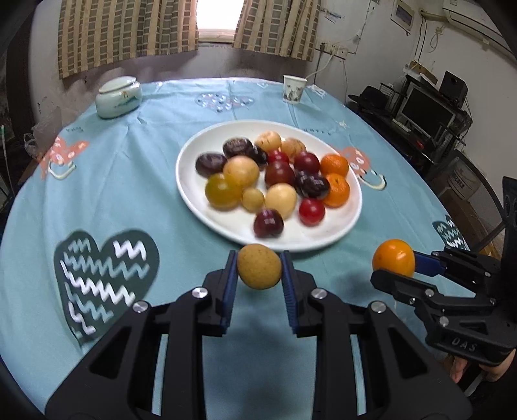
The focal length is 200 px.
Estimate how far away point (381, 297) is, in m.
0.183
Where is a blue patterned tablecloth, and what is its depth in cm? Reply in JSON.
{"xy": [129, 181], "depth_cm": 24.0}
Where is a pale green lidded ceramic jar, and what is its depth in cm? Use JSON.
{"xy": [118, 96], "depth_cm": 33.3}
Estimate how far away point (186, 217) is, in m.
0.218
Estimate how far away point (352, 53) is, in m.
0.969
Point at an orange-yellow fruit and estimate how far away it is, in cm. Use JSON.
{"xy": [394, 261], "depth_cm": 11.6}
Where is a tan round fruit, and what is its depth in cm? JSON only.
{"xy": [259, 271], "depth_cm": 10.3}
